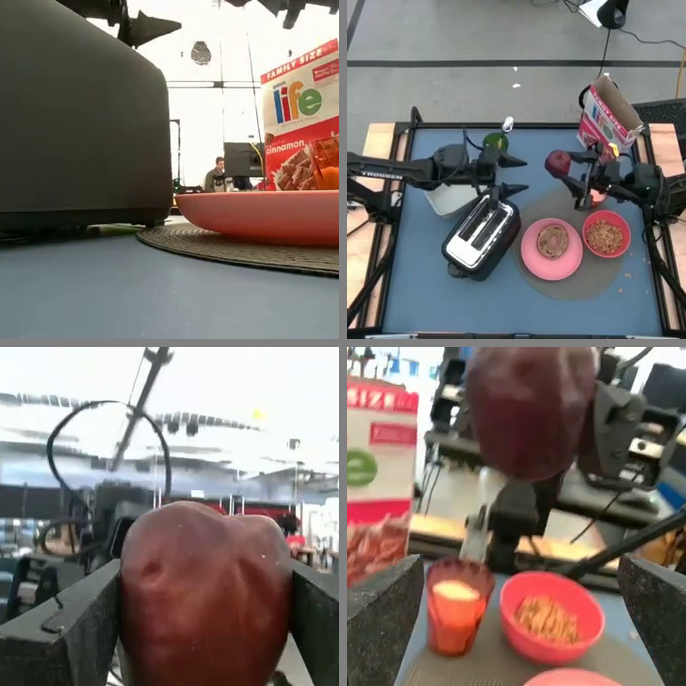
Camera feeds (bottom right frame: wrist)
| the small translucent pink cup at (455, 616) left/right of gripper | left |
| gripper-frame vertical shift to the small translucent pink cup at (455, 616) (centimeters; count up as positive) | -18 |
